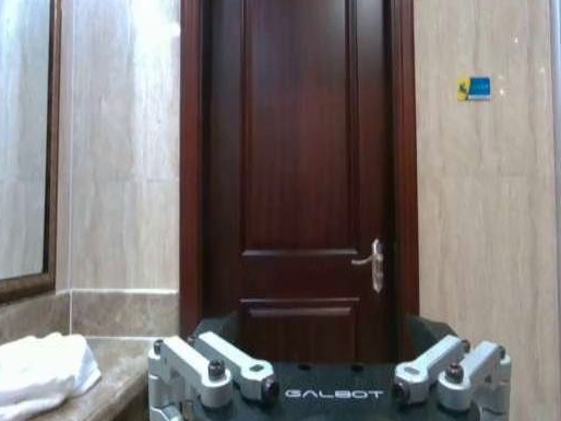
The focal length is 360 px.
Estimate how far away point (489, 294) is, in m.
1.225
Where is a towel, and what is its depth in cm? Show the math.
Location: (20, 383)
Endpoints: (4, 343), (29, 417)
Span in the image = sqrt((29 - 4)^2 + (417 - 343)^2) = 78 px
Real span ≈ 16.2 cm
Distance = focal length * real span / span in the image = 360 * 16.2 / 78 = 74.8 cm
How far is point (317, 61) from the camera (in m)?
1.350
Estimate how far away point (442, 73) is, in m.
1.261
